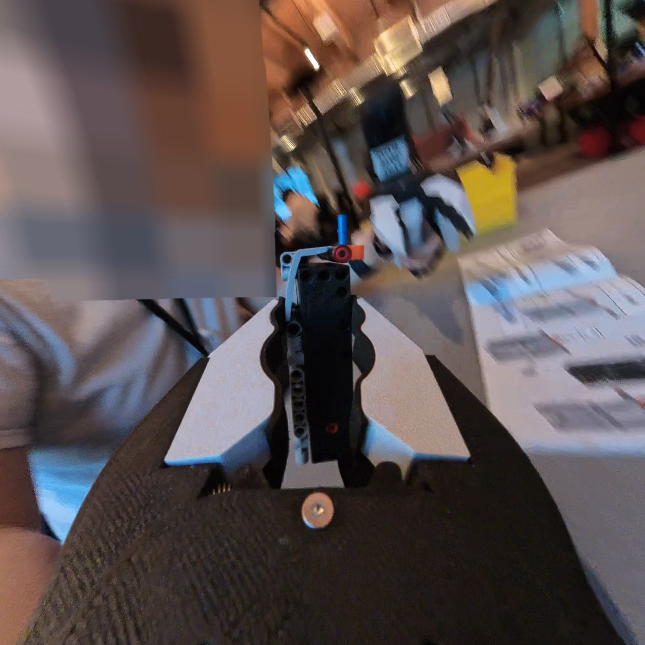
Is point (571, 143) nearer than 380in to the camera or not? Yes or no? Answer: Yes
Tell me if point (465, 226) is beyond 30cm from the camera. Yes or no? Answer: No
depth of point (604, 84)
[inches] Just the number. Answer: 111.3
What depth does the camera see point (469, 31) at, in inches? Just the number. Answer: 192.0
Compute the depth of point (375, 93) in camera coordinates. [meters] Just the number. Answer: 0.262
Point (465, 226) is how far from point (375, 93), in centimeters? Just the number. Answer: 16.5
